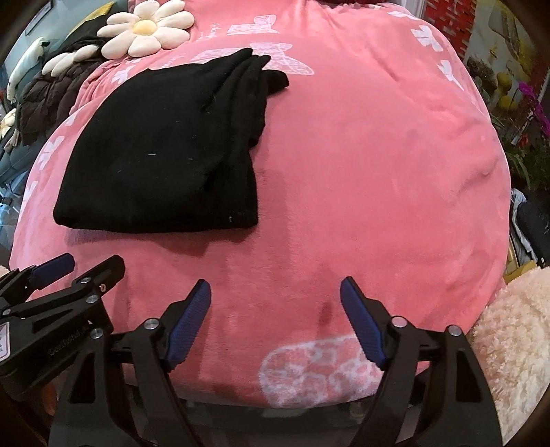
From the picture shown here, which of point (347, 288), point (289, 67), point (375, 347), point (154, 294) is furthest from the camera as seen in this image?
point (289, 67)

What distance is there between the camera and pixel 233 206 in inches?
5.32

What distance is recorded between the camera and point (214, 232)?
14.7 centimetres

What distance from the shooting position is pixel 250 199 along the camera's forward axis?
5.67 inches

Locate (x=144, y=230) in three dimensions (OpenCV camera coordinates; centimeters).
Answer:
(-10.1, 0.5, 14.3)

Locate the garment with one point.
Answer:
(165, 154)

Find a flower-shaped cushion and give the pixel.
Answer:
(146, 29)

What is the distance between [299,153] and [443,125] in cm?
33.0

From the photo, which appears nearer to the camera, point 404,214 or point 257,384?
point 257,384

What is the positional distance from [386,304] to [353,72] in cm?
40.5

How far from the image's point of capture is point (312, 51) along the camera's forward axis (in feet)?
1.198

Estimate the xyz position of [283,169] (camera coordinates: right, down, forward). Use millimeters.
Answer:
(8, -45, 169)

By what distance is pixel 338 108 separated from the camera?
216 millimetres

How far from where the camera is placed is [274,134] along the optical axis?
186 mm

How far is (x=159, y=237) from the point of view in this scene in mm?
144

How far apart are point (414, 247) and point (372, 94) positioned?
0.256 m

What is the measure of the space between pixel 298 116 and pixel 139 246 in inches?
7.65

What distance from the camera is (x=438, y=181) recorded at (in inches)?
7.36
